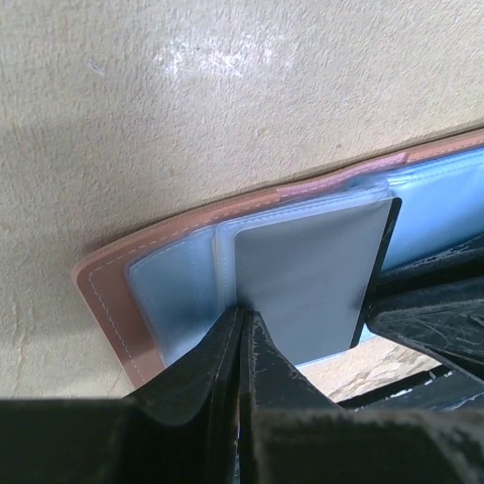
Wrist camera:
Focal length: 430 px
- Identify whether the grey credit card located at (306,277) is left or right of the gripper in the image.
= right
- how far ahead of the gripper tips is the grey credit card located at (306,277) along its axis
Give it in cm. No need to be exact. Number only.
= 1
